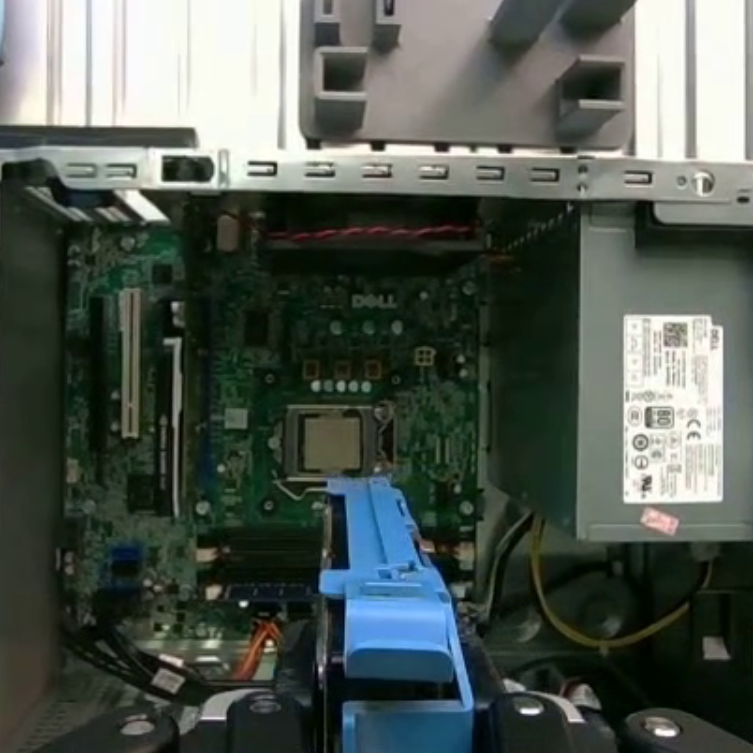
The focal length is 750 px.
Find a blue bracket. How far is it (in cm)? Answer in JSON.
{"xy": [405, 748], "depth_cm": 12.1}
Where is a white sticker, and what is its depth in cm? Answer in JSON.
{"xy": [671, 353], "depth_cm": 30.5}
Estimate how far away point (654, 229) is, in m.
0.297
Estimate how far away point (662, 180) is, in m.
0.292
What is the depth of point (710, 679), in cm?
36.8
